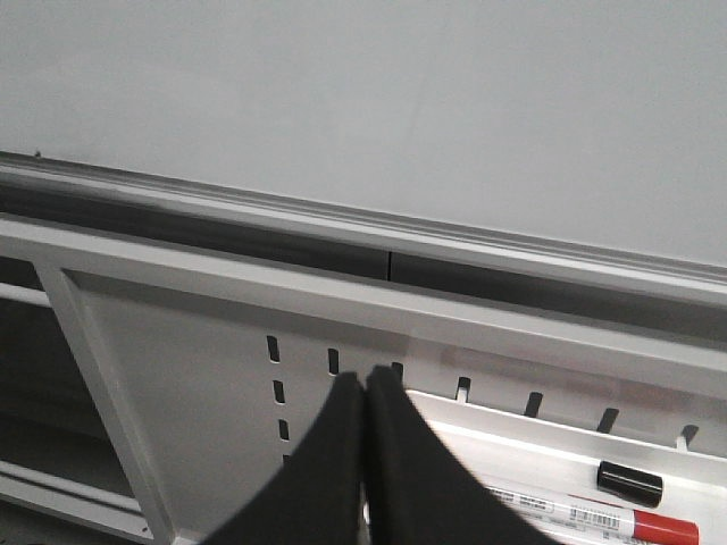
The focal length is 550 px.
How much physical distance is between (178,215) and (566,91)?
196 millimetres

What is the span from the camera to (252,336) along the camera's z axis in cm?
34.5

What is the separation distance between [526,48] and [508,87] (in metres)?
0.015

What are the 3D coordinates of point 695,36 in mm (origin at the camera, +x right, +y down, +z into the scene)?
(107, -73, 183)

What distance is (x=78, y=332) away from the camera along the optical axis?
1.224ft

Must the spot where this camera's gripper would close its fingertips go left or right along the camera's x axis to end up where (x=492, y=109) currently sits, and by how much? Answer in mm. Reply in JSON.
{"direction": "right", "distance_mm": 47}

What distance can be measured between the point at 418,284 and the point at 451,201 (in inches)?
2.16

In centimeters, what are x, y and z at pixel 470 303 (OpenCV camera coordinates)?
(5.2, 2.2, 28.3)

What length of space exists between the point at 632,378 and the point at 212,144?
0.232 metres

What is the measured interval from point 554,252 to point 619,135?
59 mm

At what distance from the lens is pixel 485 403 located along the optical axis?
1.089 feet

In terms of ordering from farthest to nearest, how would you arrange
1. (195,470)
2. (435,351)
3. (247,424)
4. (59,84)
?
(195,470) → (247,424) → (435,351) → (59,84)

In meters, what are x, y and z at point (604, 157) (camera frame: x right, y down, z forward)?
(0.091, -0.040, 0.215)

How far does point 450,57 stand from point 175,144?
13.6cm

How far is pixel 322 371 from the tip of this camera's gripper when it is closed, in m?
0.238

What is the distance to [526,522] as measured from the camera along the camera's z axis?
0.064 meters

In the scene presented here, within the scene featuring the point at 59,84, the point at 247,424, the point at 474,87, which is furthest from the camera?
the point at 247,424

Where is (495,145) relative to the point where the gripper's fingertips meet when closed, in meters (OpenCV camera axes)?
(0.050, -0.078, 0.106)

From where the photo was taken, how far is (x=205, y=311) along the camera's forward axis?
0.341 meters

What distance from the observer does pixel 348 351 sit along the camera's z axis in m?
0.332

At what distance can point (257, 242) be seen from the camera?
0.292 meters

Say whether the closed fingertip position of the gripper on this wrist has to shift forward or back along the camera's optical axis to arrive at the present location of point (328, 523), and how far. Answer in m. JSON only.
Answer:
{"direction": "back", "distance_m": 0.053}

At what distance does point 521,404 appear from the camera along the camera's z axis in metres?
0.325

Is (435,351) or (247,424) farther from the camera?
(247,424)

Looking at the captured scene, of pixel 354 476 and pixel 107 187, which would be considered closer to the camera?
pixel 354 476

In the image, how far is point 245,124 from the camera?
248 mm
